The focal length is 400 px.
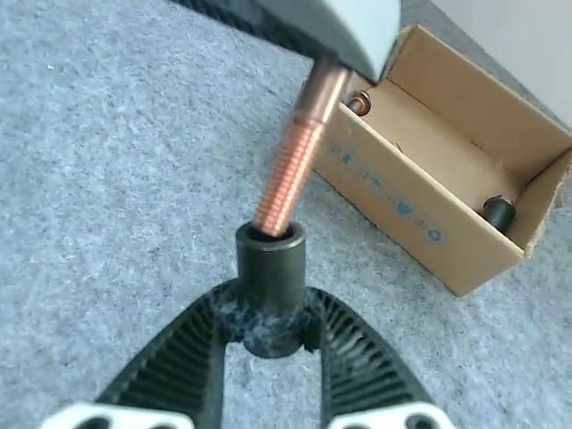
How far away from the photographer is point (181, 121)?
0.847 ft

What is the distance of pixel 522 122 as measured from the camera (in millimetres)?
306

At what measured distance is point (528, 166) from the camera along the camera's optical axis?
1.049ft

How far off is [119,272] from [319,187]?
0.129 meters

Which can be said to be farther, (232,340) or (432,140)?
(432,140)

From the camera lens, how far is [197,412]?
78 mm

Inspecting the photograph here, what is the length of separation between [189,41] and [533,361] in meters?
0.317

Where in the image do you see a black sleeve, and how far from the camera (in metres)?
(269,278), 0.098 metres

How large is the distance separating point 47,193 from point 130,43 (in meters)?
0.139

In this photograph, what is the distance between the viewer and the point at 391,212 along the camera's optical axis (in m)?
0.238

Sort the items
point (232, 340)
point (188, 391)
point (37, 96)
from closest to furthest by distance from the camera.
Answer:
point (188, 391) < point (232, 340) < point (37, 96)

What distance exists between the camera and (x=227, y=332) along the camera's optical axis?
0.104 meters

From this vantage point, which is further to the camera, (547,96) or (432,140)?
(547,96)

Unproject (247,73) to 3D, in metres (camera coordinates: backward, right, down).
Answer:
(-0.307, -0.038, -0.108)

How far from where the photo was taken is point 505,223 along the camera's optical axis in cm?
26.9

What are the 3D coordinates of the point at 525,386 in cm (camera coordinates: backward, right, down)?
(-22.2, 12.6, 9.4)

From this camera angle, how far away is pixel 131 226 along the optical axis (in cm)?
20.6

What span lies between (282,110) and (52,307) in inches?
7.63
